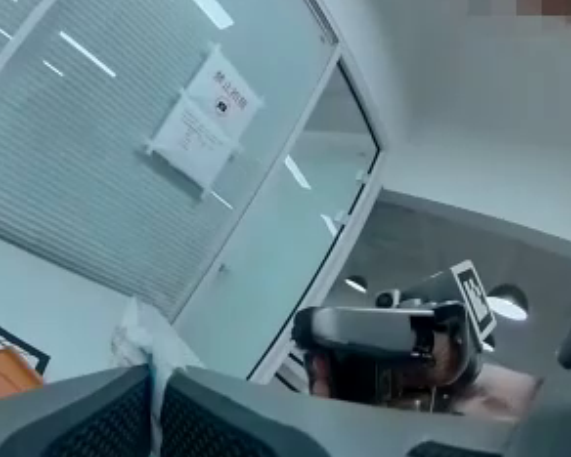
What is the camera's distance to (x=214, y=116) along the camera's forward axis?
1049mm

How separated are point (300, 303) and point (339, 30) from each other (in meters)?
1.637

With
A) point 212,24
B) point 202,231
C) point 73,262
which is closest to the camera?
point 73,262

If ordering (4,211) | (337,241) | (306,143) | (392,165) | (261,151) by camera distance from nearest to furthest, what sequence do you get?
(4,211), (261,151), (306,143), (337,241), (392,165)

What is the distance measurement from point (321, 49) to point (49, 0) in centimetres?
127.3

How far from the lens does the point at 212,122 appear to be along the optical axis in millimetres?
1049

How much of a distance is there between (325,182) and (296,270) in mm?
574

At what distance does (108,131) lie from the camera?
2.508ft

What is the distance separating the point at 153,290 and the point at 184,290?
0.155 metres

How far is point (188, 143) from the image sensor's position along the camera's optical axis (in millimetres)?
997

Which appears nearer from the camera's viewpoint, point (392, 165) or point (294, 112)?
point (294, 112)

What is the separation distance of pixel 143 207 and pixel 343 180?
57.12 inches

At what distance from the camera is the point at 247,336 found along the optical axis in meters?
1.839

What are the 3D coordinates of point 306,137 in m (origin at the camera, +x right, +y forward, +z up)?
(0.128, 1.653, 0.490)

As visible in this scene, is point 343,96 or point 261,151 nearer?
point 261,151

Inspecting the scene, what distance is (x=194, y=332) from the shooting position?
1.540m

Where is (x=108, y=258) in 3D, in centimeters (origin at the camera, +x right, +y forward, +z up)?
(-59.3, 88.5, -11.5)

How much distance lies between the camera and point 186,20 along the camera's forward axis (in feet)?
2.812

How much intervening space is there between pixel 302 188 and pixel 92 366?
1.489m

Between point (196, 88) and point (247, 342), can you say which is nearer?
point (196, 88)

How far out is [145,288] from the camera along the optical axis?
41.04 inches

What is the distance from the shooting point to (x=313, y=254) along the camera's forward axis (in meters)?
2.041

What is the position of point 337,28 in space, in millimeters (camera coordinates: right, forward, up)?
(346, 1465, 1025)
